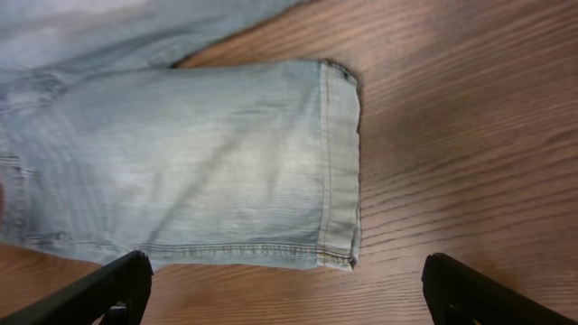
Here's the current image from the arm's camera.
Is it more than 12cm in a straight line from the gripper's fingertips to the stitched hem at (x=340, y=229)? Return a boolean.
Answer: True
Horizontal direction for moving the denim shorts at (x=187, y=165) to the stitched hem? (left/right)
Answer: Right
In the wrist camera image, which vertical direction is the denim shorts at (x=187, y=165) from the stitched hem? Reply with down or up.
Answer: Up
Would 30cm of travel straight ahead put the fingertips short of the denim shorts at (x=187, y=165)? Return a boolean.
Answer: False
